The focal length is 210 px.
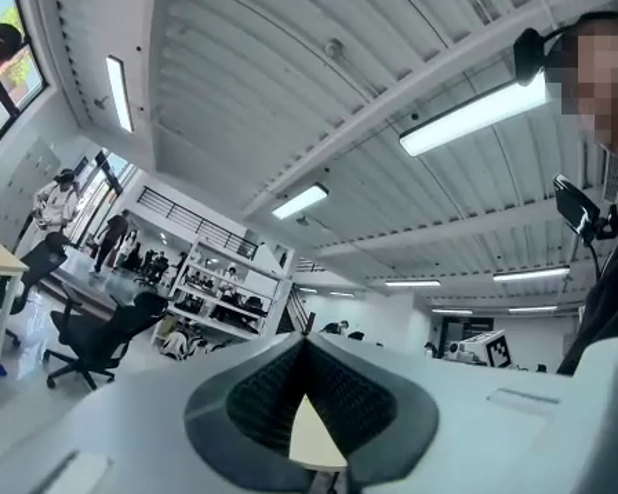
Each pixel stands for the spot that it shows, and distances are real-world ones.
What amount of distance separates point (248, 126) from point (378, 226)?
7.886 feet

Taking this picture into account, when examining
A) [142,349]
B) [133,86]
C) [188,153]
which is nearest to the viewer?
[133,86]

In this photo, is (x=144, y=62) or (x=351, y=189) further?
(x=351, y=189)

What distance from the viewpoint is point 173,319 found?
2.814 m

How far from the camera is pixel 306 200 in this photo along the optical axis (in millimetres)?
2423

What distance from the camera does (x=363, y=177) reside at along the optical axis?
7.620 feet

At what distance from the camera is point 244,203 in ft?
12.785

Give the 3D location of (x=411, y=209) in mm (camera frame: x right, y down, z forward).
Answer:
(1359, -486, 2564)

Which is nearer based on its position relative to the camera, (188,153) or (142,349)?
(142,349)

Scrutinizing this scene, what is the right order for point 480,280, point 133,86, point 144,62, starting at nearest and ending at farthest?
point 144,62
point 133,86
point 480,280

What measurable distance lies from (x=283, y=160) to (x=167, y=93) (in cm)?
165.1

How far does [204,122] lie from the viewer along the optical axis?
2.112 metres

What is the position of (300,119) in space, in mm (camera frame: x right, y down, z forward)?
(-81, -1224, 1781)

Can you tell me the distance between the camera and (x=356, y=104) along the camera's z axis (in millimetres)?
1475

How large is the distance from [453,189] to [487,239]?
129.1 cm

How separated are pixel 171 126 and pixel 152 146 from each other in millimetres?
521

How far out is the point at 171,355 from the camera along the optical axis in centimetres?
253.1

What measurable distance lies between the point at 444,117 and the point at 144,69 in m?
2.623

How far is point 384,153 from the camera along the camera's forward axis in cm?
188.5

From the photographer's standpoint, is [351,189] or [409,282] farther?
[409,282]

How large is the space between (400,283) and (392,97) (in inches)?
145.97

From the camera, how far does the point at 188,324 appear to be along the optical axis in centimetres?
358.9

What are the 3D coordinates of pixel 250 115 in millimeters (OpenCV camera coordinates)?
(-610, -1373, 1877)
